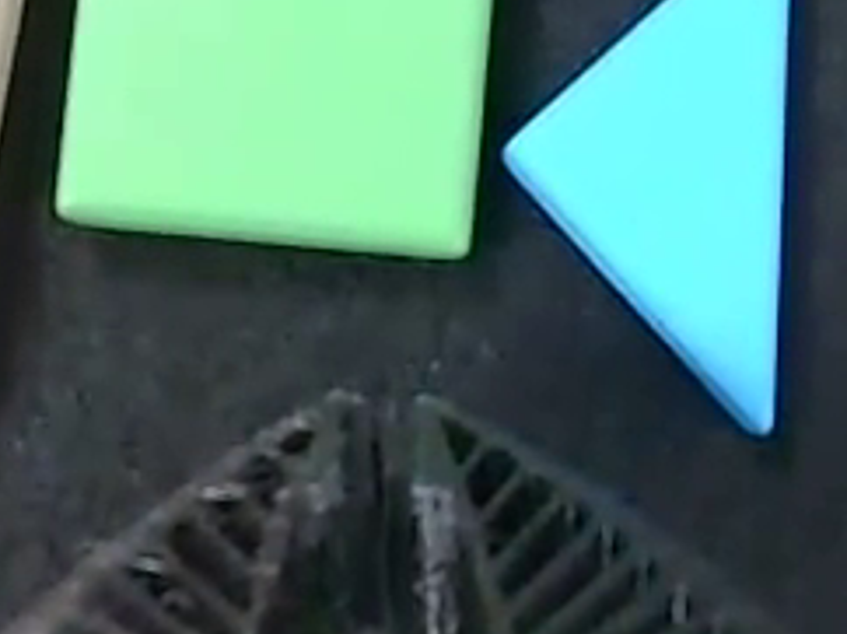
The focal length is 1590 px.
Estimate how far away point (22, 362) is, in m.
0.148
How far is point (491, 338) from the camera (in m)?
0.151
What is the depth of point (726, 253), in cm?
14.5
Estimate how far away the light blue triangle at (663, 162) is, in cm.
14.8
